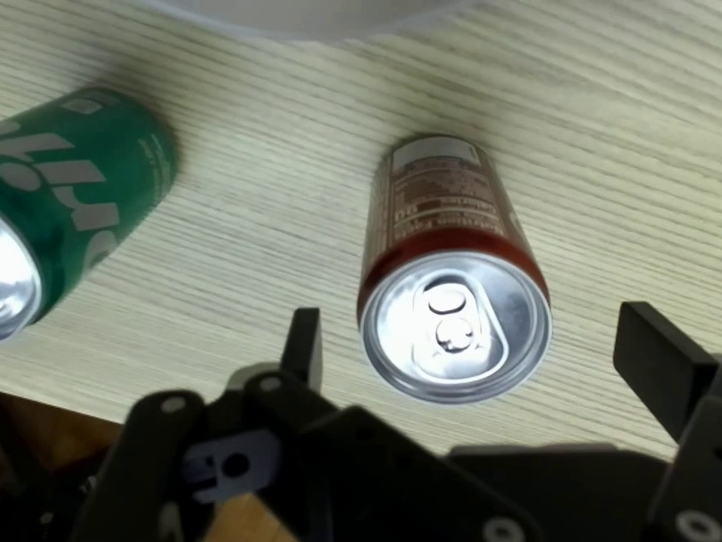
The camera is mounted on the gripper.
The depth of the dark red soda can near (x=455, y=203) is 16.5 cm.
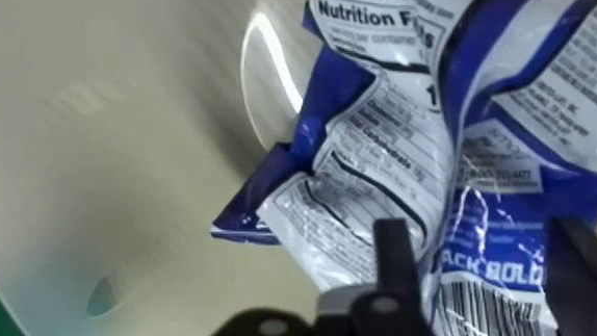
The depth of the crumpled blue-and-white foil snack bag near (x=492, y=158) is 19.2 cm.
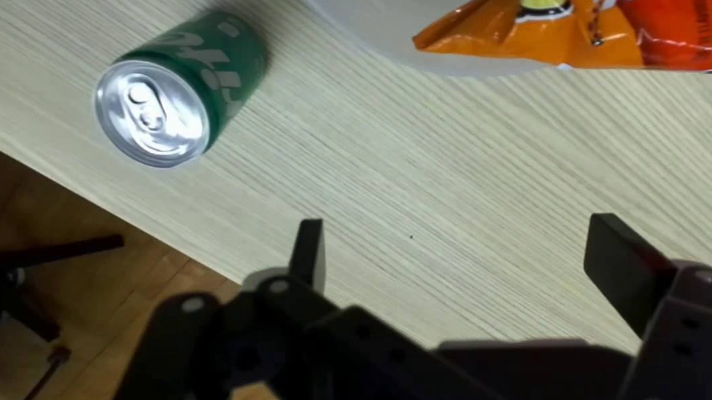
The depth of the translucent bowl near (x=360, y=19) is 22.6 cm.
